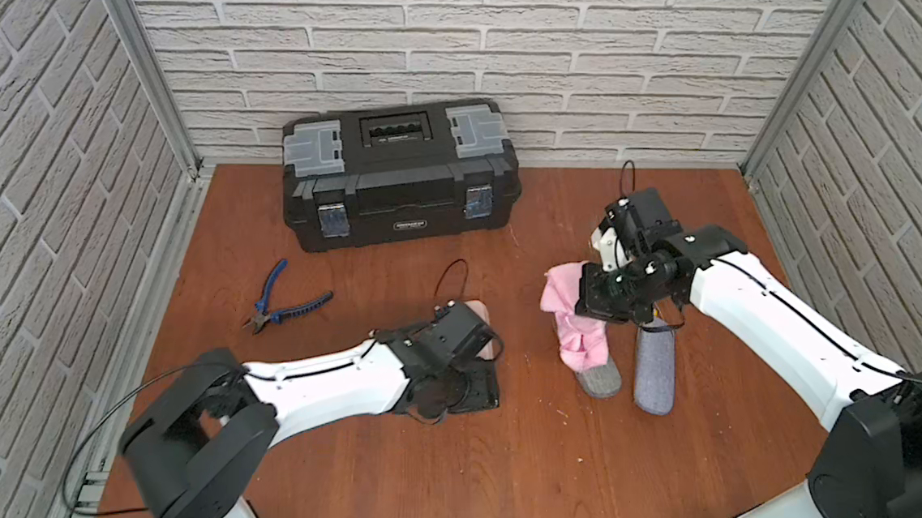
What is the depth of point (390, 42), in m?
1.05
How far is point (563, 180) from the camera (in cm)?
121.3
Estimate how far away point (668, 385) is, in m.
0.90
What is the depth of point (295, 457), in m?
0.86
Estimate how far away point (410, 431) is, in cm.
88.6
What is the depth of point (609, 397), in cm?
90.5
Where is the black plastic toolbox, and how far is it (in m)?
(395, 173), 0.974 m
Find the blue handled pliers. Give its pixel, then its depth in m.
(261, 317), 0.986 m
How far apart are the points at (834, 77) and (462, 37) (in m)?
0.65
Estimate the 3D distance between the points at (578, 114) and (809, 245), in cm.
49.2
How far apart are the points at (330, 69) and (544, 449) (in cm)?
75.5
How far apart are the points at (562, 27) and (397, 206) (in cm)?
42.5
